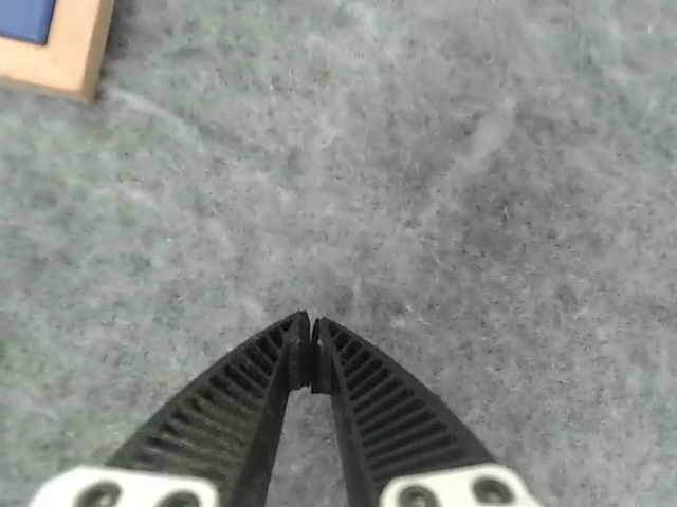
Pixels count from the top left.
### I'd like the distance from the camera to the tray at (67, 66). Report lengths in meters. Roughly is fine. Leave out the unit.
0.11

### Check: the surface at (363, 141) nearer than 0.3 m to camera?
yep

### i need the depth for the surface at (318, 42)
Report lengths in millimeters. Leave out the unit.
134

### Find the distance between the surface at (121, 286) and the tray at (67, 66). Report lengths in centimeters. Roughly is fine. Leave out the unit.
5

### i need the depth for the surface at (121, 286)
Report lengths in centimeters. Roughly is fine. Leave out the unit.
12

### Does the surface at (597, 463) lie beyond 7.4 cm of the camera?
yep

